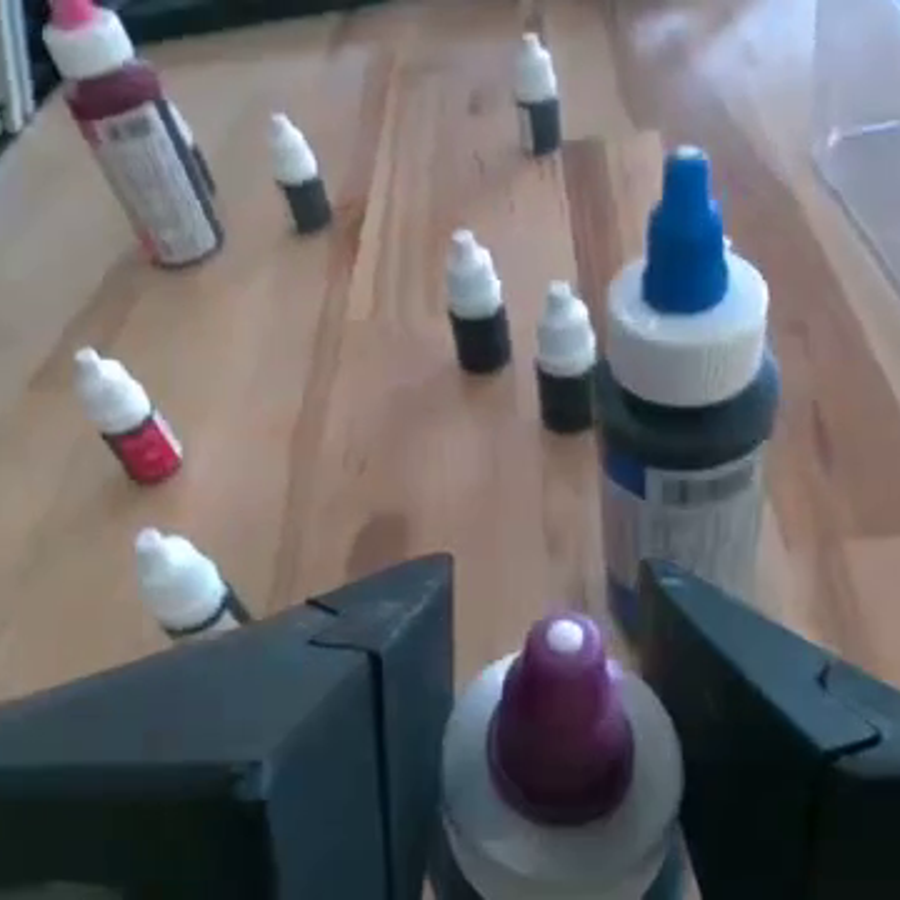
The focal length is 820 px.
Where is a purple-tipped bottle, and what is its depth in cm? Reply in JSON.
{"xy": [558, 758], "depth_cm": 7.5}
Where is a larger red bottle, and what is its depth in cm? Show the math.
Pixel: (121, 108)
Edges: (94, 148), (171, 107)
Size in pixels = √((171 − 94)² + (148 − 107)²) = 87 px
Physical size ≈ 3.3 cm
Distance from the camera = focal length × physical size ÷ size in pixels = 820 × 3.3 ÷ 87 = 31.1 cm
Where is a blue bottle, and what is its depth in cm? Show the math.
Pixel: (688, 373)
Edges: (596, 392), (778, 392)
Size in pixels = 778 − 596 = 182 px
Physical size ≈ 3.2 cm
Distance from the camera = focal length × physical size ÷ size in pixels = 820 × 3.2 ÷ 182 = 14.4 cm
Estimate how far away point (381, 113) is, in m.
0.42
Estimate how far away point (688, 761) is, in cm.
8.5
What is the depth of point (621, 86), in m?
0.40
